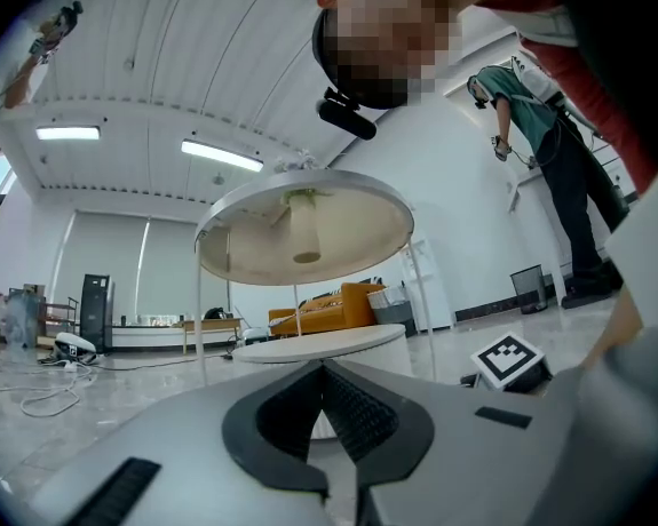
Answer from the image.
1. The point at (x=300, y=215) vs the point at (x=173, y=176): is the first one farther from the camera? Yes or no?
No.
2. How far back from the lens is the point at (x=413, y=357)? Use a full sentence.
Along the camera's viewing axis, the point at (x=413, y=357) is 0.73 metres out.
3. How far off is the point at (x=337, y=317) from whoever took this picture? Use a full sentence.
The point at (x=337, y=317) sits 1.50 metres from the camera.
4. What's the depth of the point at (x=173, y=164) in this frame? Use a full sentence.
The point at (x=173, y=164) is at a depth of 1.98 metres.
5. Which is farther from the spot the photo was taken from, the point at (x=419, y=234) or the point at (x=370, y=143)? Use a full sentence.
Given the point at (x=419, y=234) and the point at (x=370, y=143), the farther one from the lens is the point at (x=370, y=143).
